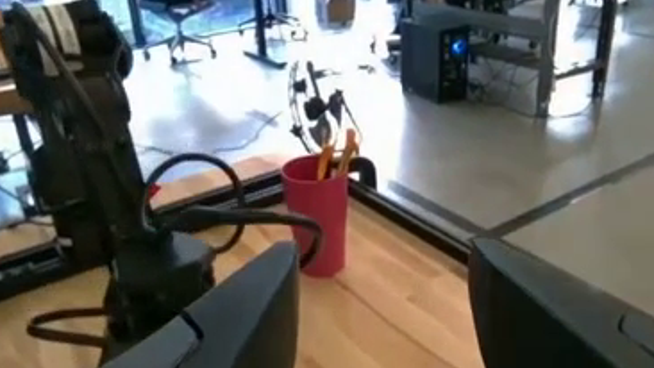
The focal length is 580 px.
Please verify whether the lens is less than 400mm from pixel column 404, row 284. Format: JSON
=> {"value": false}
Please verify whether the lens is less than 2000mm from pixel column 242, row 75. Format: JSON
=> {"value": false}
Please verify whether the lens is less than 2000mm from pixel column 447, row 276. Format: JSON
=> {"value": true}
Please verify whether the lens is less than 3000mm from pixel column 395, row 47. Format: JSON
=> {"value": false}
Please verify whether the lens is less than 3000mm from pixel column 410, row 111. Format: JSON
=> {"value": false}
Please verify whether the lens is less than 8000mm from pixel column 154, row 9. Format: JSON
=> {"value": true}
